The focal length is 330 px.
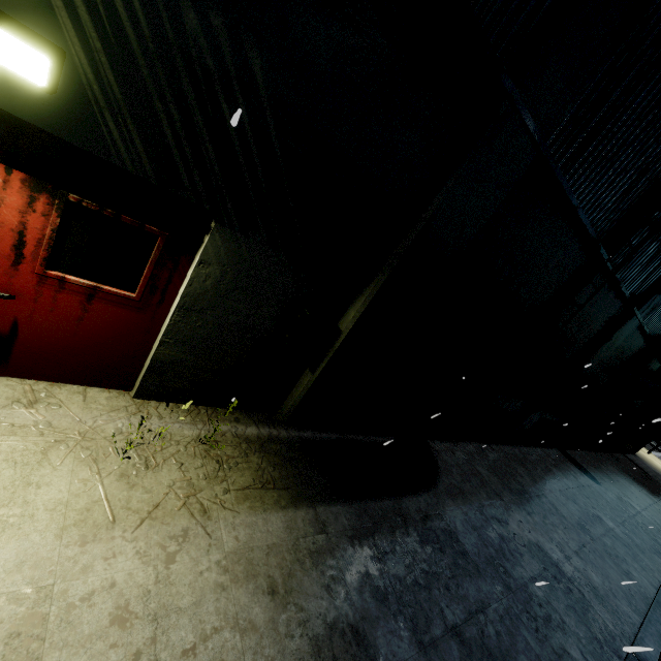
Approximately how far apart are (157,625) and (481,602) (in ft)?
13.1

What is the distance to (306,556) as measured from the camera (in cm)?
346

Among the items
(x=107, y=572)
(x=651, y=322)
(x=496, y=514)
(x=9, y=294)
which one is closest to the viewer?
(x=107, y=572)

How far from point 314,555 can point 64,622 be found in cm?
214

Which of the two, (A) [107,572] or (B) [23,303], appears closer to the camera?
(A) [107,572]

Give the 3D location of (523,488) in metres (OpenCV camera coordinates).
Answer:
(4.72, 3.86, 8.10)

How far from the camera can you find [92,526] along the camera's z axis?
8.70 ft

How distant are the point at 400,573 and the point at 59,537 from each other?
3496 millimetres

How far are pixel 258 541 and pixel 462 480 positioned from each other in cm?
487

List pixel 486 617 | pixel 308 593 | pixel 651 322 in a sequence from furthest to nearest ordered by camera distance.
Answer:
pixel 651 322, pixel 486 617, pixel 308 593

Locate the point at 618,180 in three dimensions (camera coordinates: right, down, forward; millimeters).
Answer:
(4630, -2419, 5320)

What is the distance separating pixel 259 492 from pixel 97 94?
3.89 meters

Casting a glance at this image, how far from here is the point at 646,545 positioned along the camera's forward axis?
964 centimetres

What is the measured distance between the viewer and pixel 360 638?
122 inches

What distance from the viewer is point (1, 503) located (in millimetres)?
2457

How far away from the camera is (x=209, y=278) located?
11.2 ft

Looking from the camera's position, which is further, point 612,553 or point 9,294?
point 612,553

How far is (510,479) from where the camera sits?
809 centimetres

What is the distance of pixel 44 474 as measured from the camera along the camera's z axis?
2.76 m

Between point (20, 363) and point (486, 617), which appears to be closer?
point (20, 363)

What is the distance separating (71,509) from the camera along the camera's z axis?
267cm

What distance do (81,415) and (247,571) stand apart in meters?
2.25

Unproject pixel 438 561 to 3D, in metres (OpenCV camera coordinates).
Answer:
(1.46, 3.12, 4.47)
